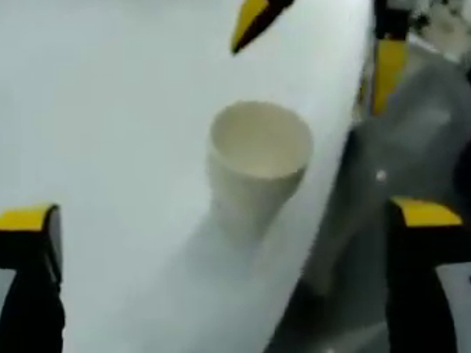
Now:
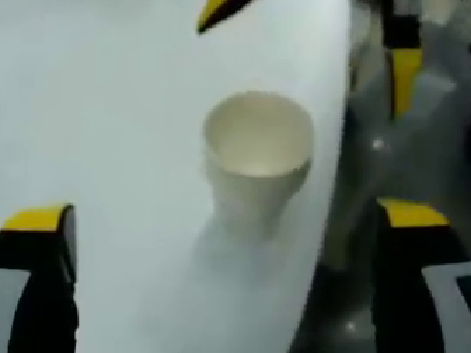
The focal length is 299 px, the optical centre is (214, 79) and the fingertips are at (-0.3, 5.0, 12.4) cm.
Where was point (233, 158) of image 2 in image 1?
[233, 160]
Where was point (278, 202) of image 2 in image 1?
[271, 207]
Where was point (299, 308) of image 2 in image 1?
[277, 316]
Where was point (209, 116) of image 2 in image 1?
[216, 120]
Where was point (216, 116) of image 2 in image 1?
[223, 120]
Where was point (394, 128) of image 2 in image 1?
[391, 157]
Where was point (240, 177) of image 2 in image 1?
[237, 177]
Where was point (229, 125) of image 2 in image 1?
[234, 126]
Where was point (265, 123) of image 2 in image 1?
[267, 128]
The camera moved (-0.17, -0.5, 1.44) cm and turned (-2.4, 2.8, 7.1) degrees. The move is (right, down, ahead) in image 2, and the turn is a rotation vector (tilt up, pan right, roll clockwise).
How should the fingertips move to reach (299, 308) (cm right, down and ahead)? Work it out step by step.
Same point in image 1: (277, 316)
Lens distortion: too large to triangulate
Estimated depth ≈ 17.5 cm
Right of the camera ≈ 6.6 cm
Down from the camera ≈ 17.9 cm
Offset = (right, down, depth) - fingertips = (6.6, 17.9, 17.5) - (-0.3, 5.0, 12.4) = (6.9, 12.9, 5.1) cm
Between the fingers? no
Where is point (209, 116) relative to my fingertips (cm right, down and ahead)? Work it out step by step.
Same point in image 1: (216, 120)
Lens distortion: small
Without the rotation = (216, 120) rotated by (2.4, -2.8, -7.1) degrees = (206, 108)
Parallax in y = 108 - 116 = -8 px, too small to triangulate
Estimated depth ≈ 19.9 cm
Right of the camera = (x - centre x) * depth / focal length = (209 - 214) * 19.9 / 299 = -0.3 cm
Down from the camera = (y - centre y) * depth / focal length = (116 - 79) * 19.9 / 299 = 2.5 cm
Offset = (right, down, depth) - fingertips = (-0.3, 2.5, 19.9) - (-0.3, 5.0, 12.4) = (0.0, -2.5, 7.5) cm
Between the fingers? no
